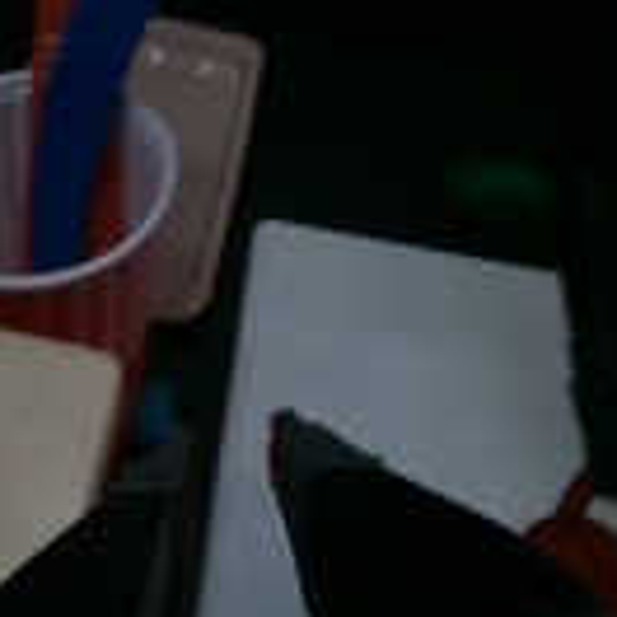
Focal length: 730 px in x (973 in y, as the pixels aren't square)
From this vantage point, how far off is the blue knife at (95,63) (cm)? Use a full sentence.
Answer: The range from the camera to the blue knife at (95,63) is 26.5 cm.
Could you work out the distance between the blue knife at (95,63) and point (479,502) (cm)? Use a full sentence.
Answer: The distance from the blue knife at (95,63) to point (479,502) is 21.1 cm.
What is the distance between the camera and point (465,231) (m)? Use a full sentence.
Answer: From where the picture was taken, point (465,231) is about 0.431 m away.
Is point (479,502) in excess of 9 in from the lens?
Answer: Yes.
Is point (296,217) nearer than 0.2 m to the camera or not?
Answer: No.
